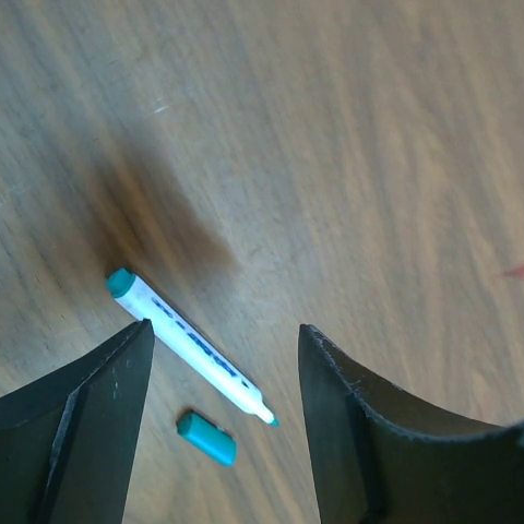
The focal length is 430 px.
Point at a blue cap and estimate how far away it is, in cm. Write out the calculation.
Position in the image: (194, 430)
Endpoints: (201, 449), (215, 427)
Apparent size = √((215 - 201)² + (449 - 427)²) = 26 px
Physical size ≈ 1.2 cm
Distance = focal length × physical size / apparent size = 430 × 1.2 / 26 = 19.8 cm
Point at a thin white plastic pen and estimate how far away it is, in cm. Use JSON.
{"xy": [134, 295], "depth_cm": 16.8}
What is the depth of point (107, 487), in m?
0.10
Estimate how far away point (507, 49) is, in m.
0.20
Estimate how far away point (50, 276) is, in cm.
16.8
